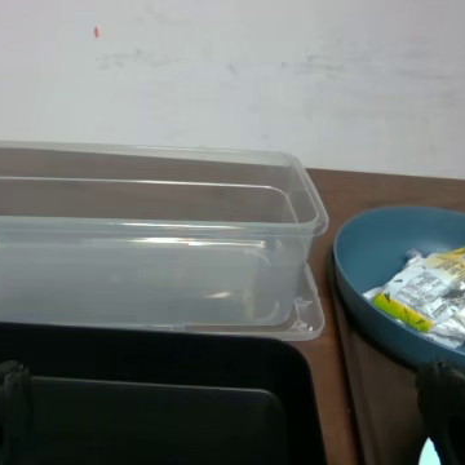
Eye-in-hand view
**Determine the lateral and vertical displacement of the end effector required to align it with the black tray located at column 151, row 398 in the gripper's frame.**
0.047 metres left and 0.151 metres down.

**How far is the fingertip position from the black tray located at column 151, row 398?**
0.207 metres.

